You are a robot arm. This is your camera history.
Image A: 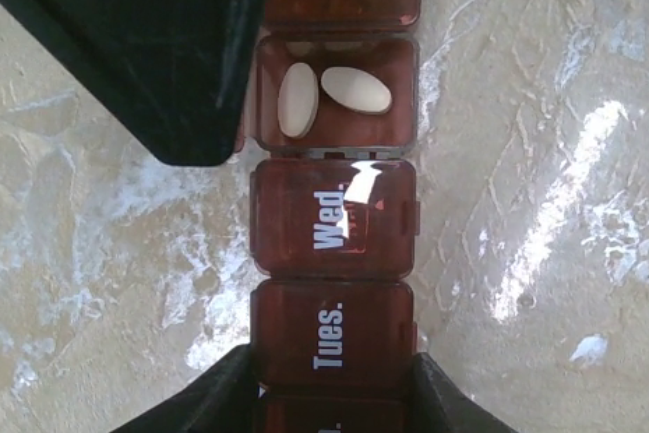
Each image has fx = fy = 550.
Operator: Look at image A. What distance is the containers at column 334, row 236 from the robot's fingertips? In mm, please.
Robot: 39
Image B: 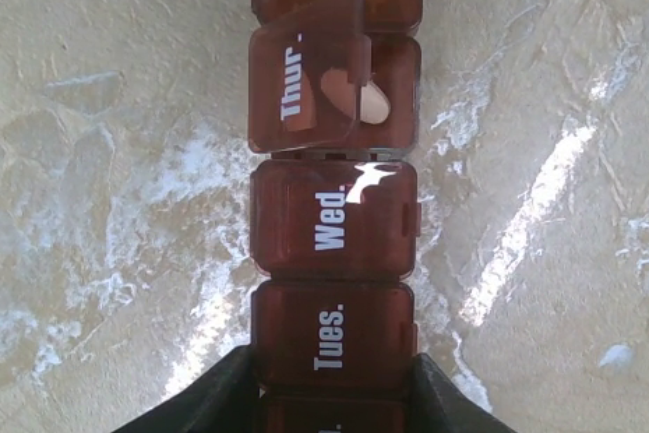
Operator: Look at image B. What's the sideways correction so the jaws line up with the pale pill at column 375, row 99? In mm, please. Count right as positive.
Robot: 11
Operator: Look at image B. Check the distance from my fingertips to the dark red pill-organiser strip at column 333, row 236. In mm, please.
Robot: 39
